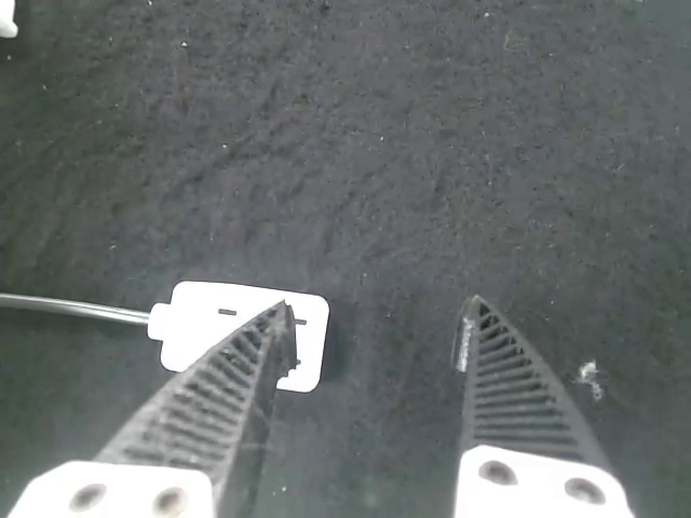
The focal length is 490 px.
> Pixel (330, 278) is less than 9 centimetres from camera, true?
no
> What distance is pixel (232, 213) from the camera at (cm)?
17.9 centimetres
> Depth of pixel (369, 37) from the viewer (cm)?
19.7 centimetres
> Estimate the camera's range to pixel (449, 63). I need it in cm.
19.6 centimetres
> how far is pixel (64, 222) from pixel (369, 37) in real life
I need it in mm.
135 millimetres
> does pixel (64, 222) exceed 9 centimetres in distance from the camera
yes
